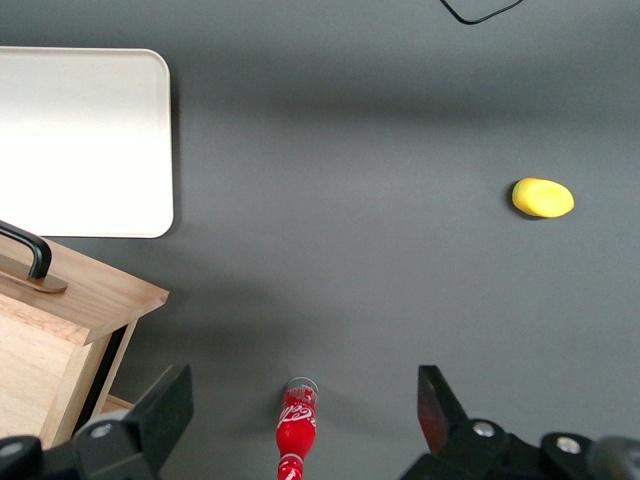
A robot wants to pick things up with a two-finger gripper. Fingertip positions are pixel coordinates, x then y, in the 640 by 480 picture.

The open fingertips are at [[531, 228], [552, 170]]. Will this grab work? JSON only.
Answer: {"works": true}

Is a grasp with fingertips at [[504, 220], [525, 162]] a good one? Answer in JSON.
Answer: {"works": false, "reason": "slips"}

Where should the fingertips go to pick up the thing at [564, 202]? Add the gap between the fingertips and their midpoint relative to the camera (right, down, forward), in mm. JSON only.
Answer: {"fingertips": [[530, 222], [547, 175]], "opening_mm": 71, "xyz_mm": [314, -60, 561]}

